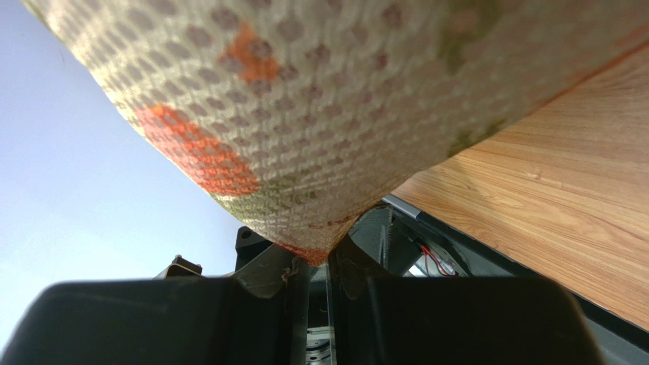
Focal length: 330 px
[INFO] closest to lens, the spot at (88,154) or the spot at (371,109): spot at (371,109)
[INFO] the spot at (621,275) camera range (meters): 0.13
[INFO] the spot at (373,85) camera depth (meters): 0.06
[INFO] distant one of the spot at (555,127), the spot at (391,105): spot at (555,127)
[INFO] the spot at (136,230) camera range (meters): 0.62
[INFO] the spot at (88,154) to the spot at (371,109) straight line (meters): 0.65
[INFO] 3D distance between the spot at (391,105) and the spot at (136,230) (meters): 0.68
